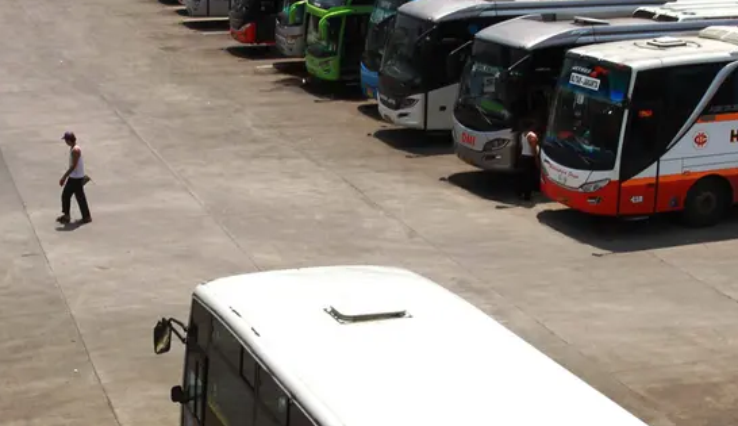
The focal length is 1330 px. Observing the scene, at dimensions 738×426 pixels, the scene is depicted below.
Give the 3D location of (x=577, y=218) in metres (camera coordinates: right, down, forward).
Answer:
(2.88, 0.08, 18.44)

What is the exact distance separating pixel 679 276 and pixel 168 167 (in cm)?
856

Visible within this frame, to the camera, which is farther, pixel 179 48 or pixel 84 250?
pixel 179 48

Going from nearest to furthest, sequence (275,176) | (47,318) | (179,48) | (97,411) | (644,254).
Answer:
(97,411) < (47,318) < (644,254) < (275,176) < (179,48)

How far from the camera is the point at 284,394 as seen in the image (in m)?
7.07

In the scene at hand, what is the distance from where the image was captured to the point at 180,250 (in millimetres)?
16415

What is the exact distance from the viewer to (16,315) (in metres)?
14.1

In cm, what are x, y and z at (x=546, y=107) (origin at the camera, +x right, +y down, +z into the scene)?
(262, -155, 1970)

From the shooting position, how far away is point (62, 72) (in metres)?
29.0

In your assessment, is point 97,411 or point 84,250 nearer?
point 97,411

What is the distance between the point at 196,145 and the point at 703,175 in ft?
28.5

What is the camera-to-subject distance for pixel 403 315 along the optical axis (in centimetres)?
774

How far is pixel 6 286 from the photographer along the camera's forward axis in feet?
49.7

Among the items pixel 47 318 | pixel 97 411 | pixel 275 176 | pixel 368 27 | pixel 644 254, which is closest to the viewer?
pixel 97 411

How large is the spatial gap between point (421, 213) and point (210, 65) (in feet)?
43.0

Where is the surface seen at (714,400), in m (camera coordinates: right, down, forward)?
(3.12, 1.70, 12.06)

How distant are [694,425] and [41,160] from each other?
1287 centimetres

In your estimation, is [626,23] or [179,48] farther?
[179,48]

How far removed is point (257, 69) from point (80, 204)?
12.8 metres

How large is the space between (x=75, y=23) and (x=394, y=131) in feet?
50.9

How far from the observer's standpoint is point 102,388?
39.9ft

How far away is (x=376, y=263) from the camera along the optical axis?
52.8ft

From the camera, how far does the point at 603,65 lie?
17326mm
